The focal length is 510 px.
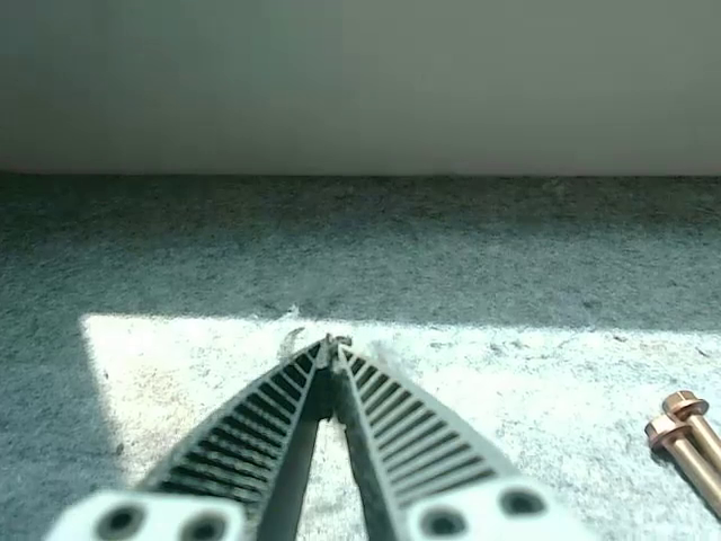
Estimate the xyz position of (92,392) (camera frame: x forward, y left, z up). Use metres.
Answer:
(0.273, 0.143, -0.065)

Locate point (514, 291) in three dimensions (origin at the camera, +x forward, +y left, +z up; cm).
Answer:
(32.8, -9.9, -1.3)

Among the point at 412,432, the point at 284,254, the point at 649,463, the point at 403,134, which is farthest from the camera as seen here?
the point at 403,134

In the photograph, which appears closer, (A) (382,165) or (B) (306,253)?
(B) (306,253)

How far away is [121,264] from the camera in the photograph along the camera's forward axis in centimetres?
36.7

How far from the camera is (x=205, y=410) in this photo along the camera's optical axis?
26.0cm

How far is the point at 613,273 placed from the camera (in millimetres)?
340

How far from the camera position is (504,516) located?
0.229 feet

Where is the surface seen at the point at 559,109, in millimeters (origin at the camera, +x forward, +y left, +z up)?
(417, -162, 132)

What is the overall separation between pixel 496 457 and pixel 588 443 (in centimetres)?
18.1

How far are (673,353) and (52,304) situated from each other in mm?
378

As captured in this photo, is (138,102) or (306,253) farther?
(138,102)

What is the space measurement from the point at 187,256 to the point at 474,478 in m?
0.33

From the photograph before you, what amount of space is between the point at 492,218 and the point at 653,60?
0.553 feet

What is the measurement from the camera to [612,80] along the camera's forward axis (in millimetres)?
399

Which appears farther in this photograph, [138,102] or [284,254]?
[138,102]

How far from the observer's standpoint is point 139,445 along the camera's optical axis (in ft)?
0.81

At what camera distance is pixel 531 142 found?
17.19 inches

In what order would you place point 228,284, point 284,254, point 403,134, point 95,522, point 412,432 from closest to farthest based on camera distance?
point 95,522 → point 412,432 → point 228,284 → point 284,254 → point 403,134

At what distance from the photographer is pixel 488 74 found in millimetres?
405

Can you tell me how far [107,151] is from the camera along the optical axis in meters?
0.48

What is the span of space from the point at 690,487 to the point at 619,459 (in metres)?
0.03

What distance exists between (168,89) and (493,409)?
1.209 ft
